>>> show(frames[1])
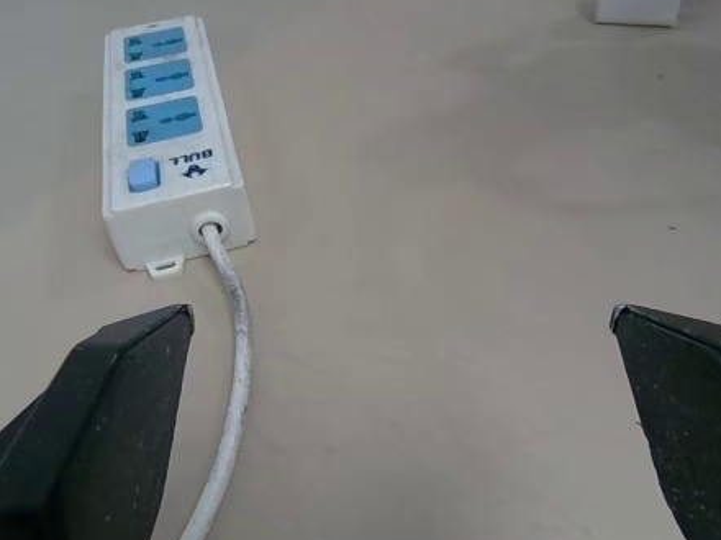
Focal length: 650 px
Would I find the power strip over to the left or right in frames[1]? left
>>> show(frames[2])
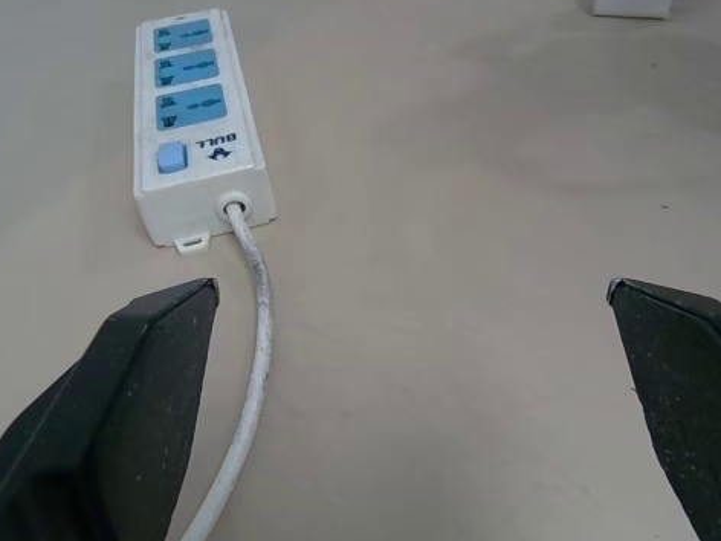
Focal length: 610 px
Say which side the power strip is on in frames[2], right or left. left
